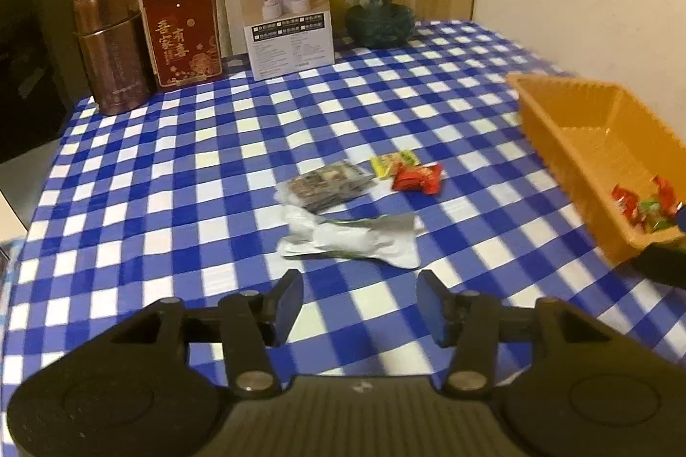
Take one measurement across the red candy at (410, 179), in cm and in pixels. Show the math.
Physical span ≈ 4.6 cm
Edge pixels: (393, 179), (442, 179)
Apparent span = 442 − 393 = 49 px
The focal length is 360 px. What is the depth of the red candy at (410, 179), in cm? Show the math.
Depth = focal length × physical span / apparent span = 360 × 4.6 / 49 = 33.8 cm
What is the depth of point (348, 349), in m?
0.231
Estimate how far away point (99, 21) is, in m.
0.380
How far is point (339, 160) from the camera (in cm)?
38.3
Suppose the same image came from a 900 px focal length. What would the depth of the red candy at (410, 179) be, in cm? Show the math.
Depth = focal length × physical span / apparent span = 900 × 4.6 / 49 = 84.5 cm
